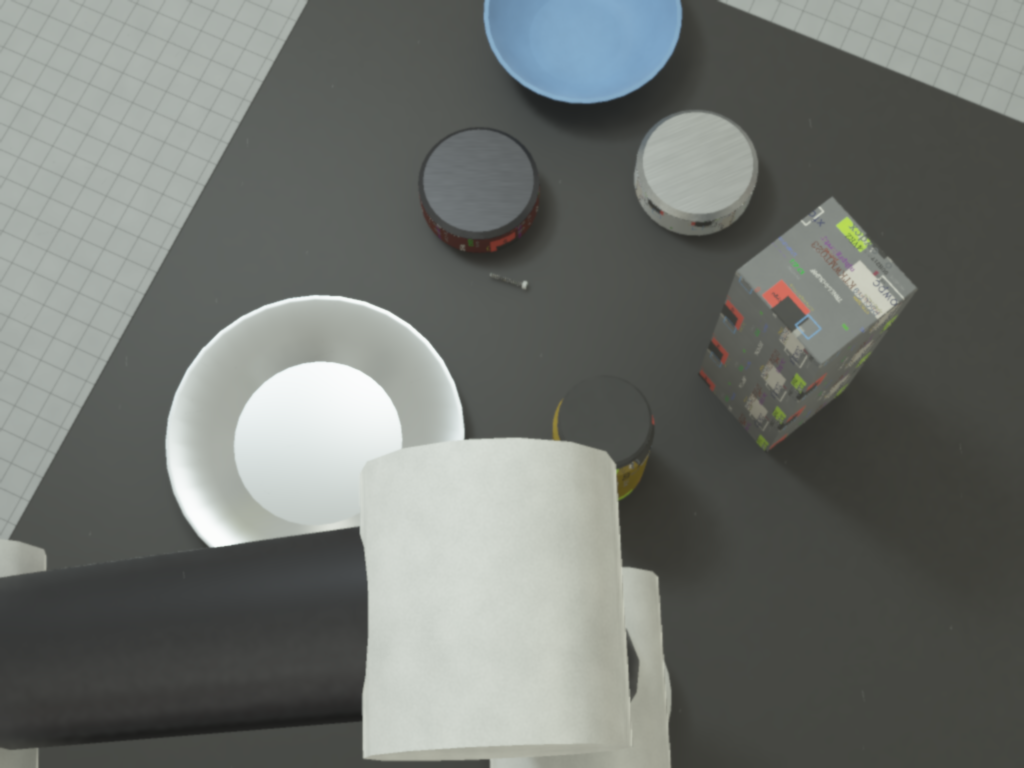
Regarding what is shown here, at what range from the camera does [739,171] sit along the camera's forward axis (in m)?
1.08

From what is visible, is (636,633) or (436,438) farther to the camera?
(436,438)

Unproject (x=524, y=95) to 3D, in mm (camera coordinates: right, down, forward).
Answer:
(9, -212, 1133)

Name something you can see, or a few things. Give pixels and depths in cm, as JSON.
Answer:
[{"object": "plate", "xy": [300, 417], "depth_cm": 106.3}, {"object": "can", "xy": [695, 172], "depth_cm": 107.7}]

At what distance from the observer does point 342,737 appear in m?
1.01

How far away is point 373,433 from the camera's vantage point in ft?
3.48

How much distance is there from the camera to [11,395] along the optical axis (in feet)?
5.77

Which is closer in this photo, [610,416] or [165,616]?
[165,616]

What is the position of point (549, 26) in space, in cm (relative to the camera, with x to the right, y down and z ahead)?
(2.8, -26.5, 114.4)

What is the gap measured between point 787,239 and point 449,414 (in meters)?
0.28

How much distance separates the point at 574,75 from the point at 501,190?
4.75 inches

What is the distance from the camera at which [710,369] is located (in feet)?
3.41

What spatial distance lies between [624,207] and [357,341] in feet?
0.70

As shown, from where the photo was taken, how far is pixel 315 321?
1.07 meters

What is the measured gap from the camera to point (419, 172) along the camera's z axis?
1083 mm

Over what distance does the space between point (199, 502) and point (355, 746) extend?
0.631ft

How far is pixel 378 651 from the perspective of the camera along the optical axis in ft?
1.80

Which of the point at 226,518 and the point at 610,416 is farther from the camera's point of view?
the point at 226,518
